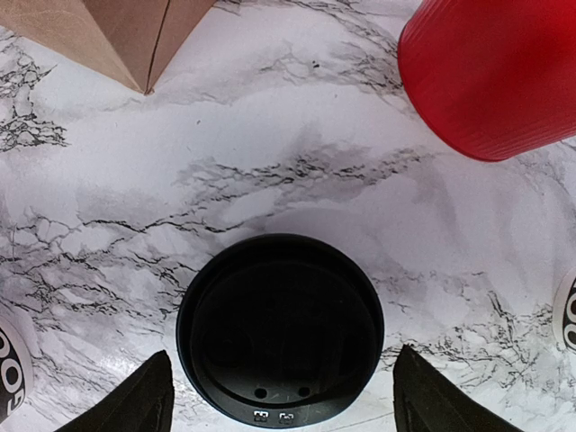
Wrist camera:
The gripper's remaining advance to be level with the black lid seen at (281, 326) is 1.1 centimeters.
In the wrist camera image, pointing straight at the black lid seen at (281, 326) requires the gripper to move up.
